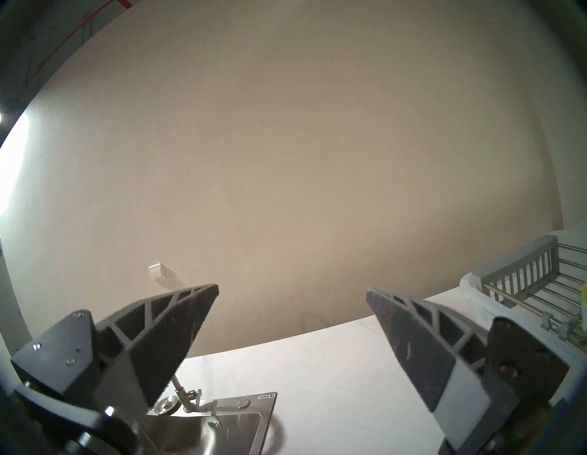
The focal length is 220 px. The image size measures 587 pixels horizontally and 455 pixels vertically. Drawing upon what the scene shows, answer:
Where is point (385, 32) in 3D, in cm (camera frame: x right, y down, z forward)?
(44.4, -92.1, 89.6)

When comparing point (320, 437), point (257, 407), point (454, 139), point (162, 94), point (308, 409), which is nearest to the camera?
point (320, 437)

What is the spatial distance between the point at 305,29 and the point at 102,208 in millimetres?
1404

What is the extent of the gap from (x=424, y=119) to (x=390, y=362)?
3.249ft

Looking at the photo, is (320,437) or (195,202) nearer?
(320,437)

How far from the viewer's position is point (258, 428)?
444mm

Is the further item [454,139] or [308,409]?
[454,139]

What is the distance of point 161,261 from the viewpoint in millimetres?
1107

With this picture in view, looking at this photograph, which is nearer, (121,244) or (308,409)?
(308,409)

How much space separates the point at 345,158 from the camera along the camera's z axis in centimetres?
98.8

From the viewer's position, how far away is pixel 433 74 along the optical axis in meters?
0.900

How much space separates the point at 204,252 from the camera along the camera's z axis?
1083 mm

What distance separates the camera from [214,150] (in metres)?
1.033

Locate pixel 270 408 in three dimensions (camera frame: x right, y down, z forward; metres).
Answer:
(-0.054, 0.452, 0.501)

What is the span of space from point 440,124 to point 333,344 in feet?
3.381

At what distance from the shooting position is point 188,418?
52.1 cm

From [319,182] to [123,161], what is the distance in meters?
1.033

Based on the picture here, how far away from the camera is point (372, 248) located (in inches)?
40.00

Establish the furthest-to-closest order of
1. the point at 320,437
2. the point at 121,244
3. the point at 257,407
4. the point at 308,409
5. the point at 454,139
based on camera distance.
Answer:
1. the point at 121,244
2. the point at 454,139
3. the point at 257,407
4. the point at 308,409
5. the point at 320,437

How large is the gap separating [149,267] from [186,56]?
1113 millimetres

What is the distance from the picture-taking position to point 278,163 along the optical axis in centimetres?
101.6

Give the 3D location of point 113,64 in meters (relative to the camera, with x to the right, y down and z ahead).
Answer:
(-1.043, -0.944, 1.017)

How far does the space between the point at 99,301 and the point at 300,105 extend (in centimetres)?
158.5
